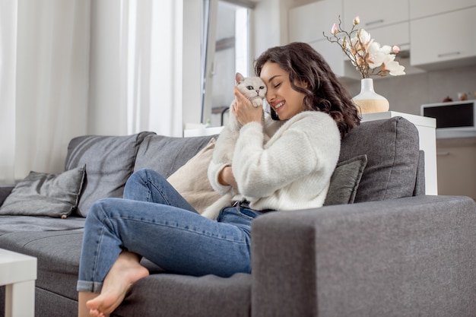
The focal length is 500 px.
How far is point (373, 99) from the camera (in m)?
2.00
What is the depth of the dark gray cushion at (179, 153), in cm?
239.1
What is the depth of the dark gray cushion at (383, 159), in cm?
147.9
